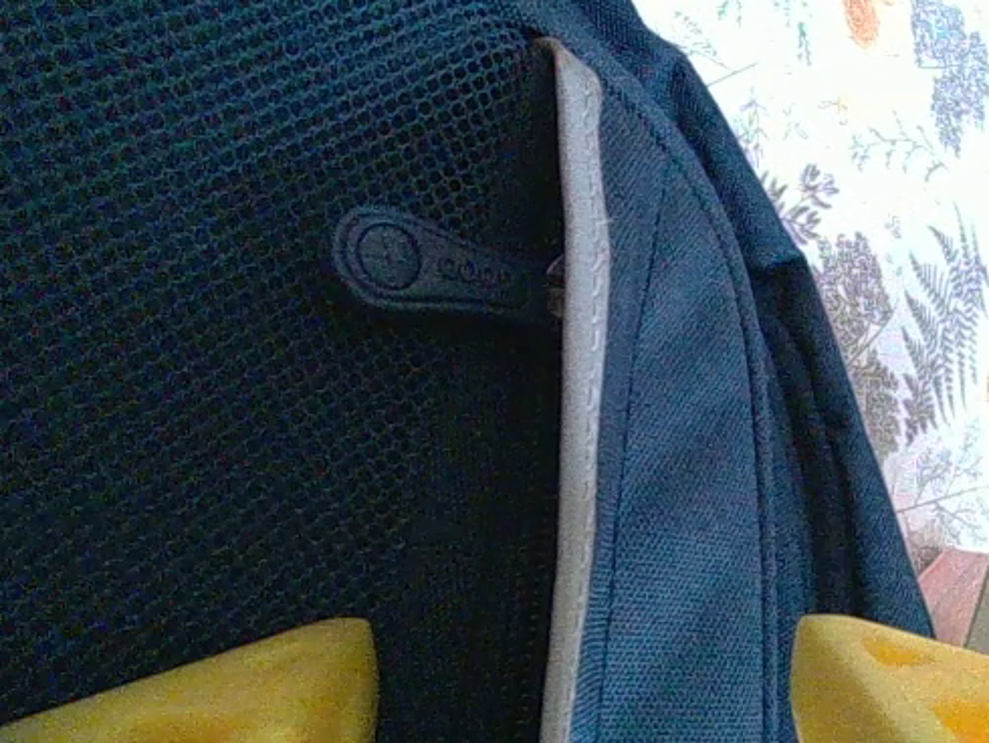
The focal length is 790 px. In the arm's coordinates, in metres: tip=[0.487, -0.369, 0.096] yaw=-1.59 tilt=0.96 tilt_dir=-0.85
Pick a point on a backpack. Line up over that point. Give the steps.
Backpack: at (366, 283)
Spot straight below the gripper: (587, 652)
Offset right in the image ≈ -0.029 m
Offset up in the image ≈ 0.041 m
Image right, in the arm's axes = (cos(yaw), sin(yaw)) = (cos(-1.59), sin(-1.59)) = (-0.019, -1.000)
Image up, in the arm's axes = (-sin(yaw), cos(yaw)) = (1.000, -0.019)
Move = offset right * image right + offset up * image up = -0.029 * (-0.019, -1.000) + 0.041 * (1.000, -0.019) = (0.042, 0.028) m
Goal = tip + move = (0.487, -0.369) + (0.042, 0.028) = (0.529, -0.341) m
Length of the move = sqrt(0.042^2 + 0.028^2) = 0.050 m
Lined up to begin with (within 0.02 m)? 0.050 >= 0.02, so no
